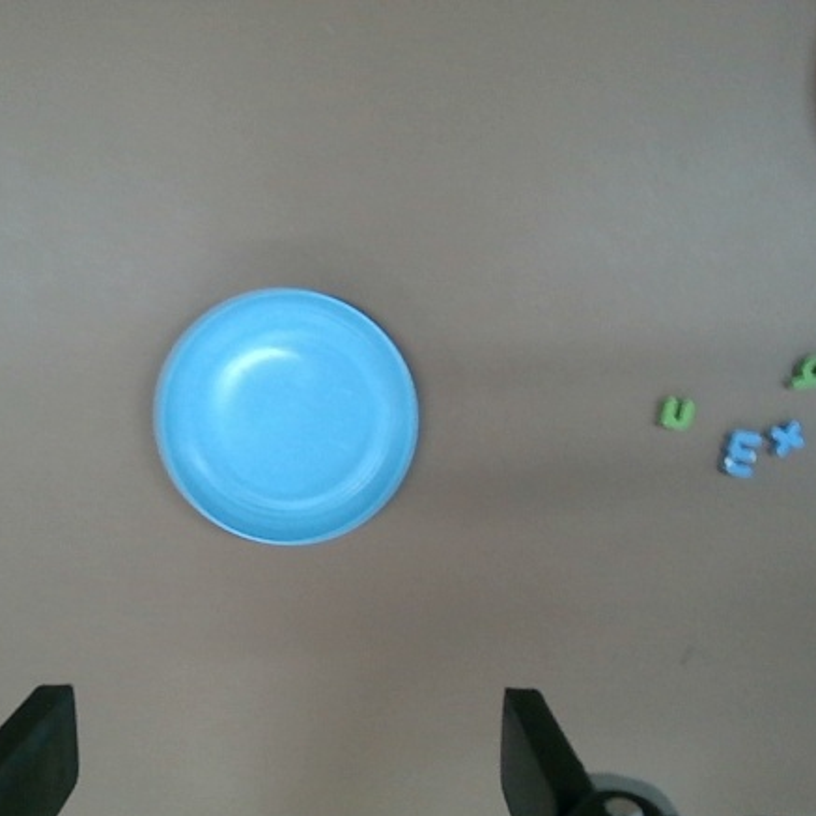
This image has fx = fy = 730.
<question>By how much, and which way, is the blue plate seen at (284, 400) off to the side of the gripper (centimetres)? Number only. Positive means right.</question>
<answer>-3.0</answer>
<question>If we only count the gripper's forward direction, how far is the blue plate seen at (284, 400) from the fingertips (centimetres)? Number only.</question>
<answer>42.2</answer>
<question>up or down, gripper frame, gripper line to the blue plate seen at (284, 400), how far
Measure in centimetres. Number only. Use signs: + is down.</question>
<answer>-7.0</answer>
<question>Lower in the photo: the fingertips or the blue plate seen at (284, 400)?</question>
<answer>the fingertips</answer>
